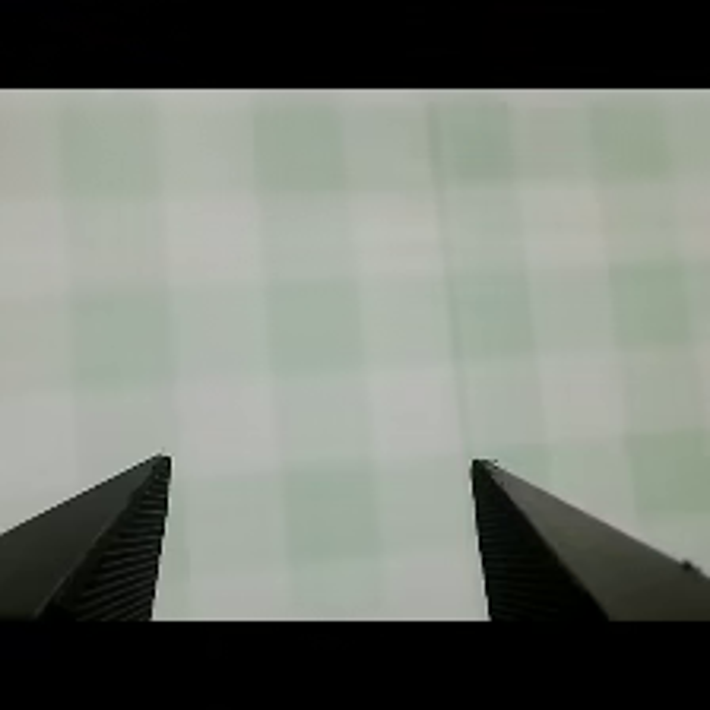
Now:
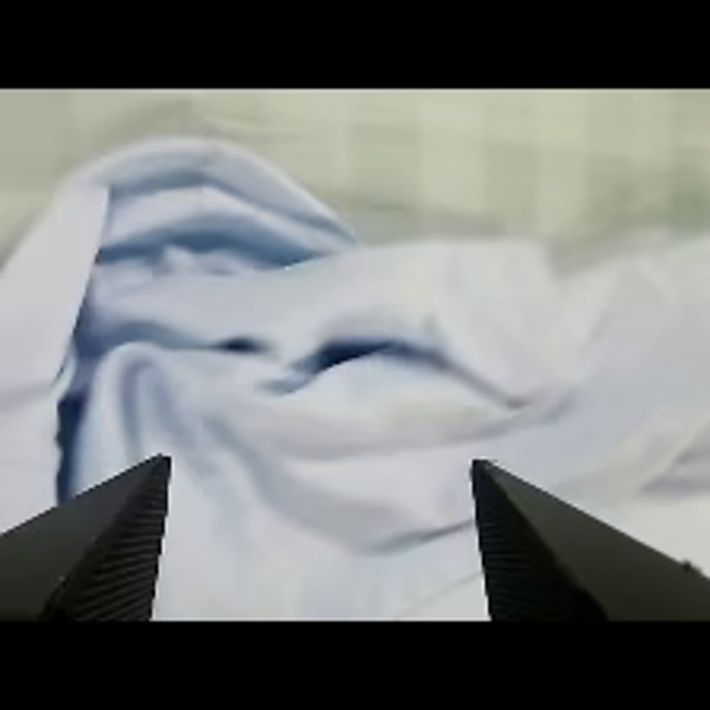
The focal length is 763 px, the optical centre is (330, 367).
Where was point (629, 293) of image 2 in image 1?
out of view
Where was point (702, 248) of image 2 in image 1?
out of view
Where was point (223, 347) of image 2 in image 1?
hidden
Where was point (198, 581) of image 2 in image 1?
out of view
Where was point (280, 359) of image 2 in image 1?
hidden
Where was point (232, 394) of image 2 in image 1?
hidden
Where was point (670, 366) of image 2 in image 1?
out of view
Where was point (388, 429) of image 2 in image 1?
hidden
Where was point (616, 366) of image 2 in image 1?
out of view
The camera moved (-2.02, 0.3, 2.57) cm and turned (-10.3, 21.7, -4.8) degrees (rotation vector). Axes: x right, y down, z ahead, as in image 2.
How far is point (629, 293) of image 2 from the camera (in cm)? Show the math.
In image 1: out of view, so can't triangulate
Depth by eye ≈ 44.0 cm
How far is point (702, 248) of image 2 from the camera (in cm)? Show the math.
In image 1: out of view, so can't triangulate
Depth by eye ≈ 47.5 cm
